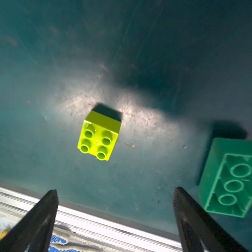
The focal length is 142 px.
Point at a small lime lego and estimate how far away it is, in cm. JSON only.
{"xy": [98, 138], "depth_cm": 12.4}
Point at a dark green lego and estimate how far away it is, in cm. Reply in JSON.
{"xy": [235, 179], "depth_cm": 11.1}
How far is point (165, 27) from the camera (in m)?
0.10
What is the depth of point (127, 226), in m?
0.20
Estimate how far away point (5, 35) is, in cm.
12.1
